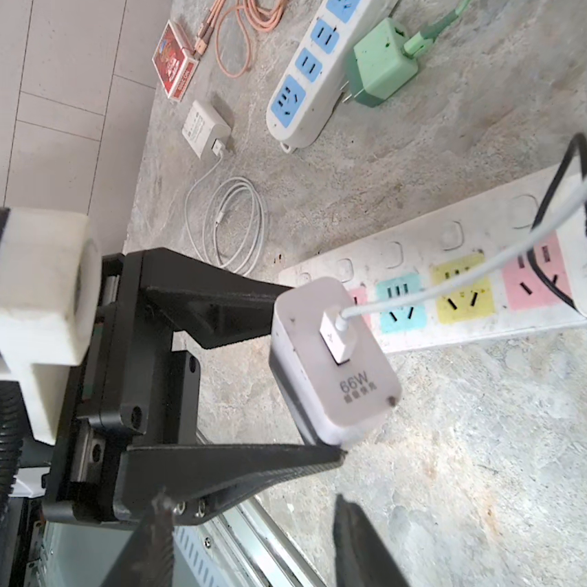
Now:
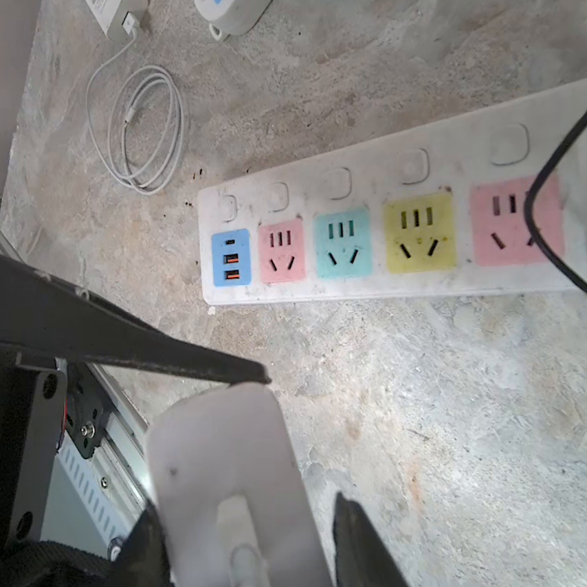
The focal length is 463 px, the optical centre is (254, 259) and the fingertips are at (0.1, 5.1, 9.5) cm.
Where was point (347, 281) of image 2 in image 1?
[407, 334]
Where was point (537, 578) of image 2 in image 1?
out of view
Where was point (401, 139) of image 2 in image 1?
[439, 215]
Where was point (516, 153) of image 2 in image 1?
[529, 218]
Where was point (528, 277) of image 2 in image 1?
[554, 315]
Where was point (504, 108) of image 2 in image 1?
[517, 184]
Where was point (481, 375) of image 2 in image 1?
[536, 408]
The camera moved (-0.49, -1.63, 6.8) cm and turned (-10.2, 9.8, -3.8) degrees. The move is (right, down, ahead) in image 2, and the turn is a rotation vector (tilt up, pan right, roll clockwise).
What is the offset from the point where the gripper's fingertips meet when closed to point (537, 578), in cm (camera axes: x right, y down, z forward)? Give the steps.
Match in image 1: out of view, so can't triangulate
Depth by eye ≈ 22.4 cm
Right of the camera ≈ 13.8 cm
Down from the camera ≈ 14.4 cm
From the fingertips = (right, down, depth) - fingertips = (13.8, 14.4, 22.4) - (0.1, 5.1, 9.5) = (13.7, 9.3, 12.9) cm
Between the fingers? no
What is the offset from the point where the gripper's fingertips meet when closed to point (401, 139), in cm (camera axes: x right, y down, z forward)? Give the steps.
Match in image 1: (439, 215)
Lens distortion: small
Without the rotation = (439, 215) rotated by (10.2, -9.8, 3.8) degrees = (361, 144)
Disparity in x = 361 - 401 = -40 px
Pixels from centre = 361 - 254 = 107 px
Depth = (focal length * move right - pixels from centre * move ahead) / disparity = (463 * (-0.49) - 107 * 6.8) / (-40) = (-226.87 - 727.6) / (-40) = -954.47 / (-40) = 23.9 cm
Right of the camera ≈ 7.6 cm
Down from the camera ≈ -5.8 cm
From the fingertips = (right, down, depth) - fingertips = (7.6, -5.8, 23.9) - (0.1, 5.1, 9.5) = (7.5, -10.9, 14.4) cm
Between the fingers? no
